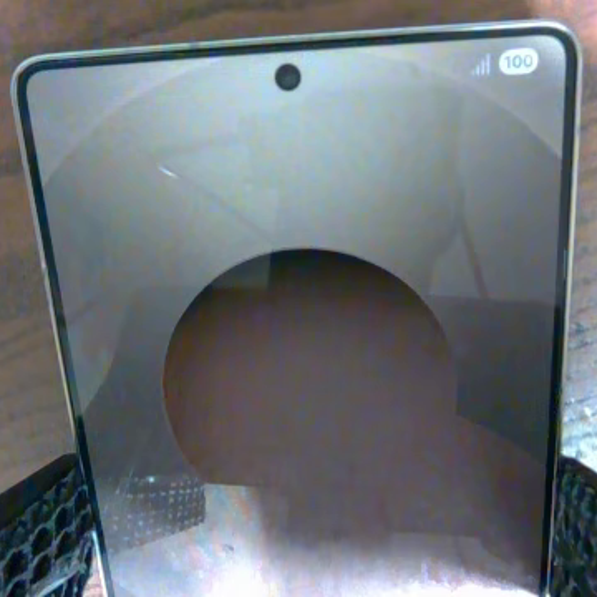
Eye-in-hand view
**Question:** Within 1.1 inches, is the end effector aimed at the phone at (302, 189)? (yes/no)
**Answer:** No

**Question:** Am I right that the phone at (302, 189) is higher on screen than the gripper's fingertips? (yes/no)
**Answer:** Yes

